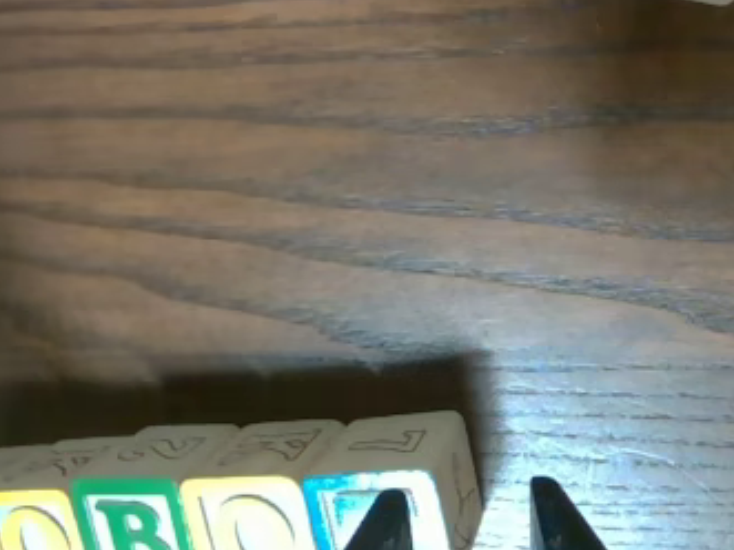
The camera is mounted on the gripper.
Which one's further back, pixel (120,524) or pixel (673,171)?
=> Pixel (120,524)
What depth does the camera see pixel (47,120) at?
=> 195mm
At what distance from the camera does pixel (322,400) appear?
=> 186mm
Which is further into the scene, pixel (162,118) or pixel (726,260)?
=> Pixel (162,118)
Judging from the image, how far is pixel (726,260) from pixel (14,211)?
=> 181mm
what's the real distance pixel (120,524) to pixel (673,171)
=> 149mm
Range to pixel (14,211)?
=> 205mm
